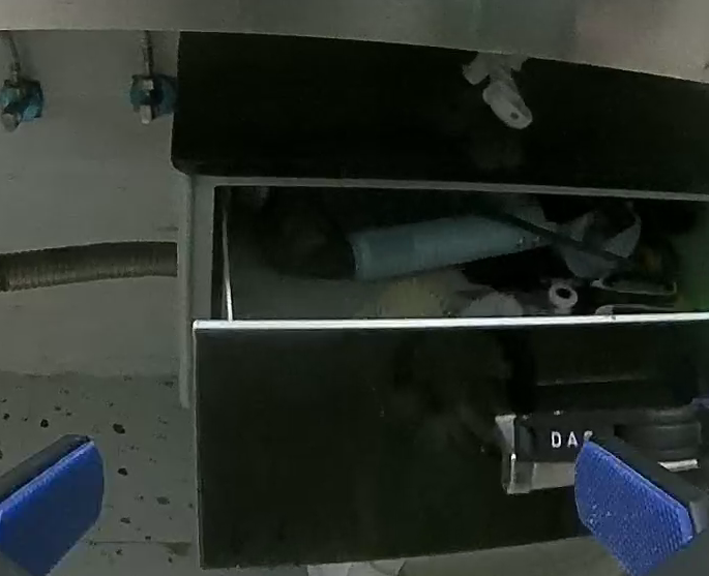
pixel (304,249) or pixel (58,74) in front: Pixel (304,249).
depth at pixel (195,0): 302 mm.
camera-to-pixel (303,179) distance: 449 mm.
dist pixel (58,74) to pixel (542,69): 520 mm.
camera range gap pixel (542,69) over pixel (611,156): 109 mm.
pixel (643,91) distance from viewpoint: 645 mm.
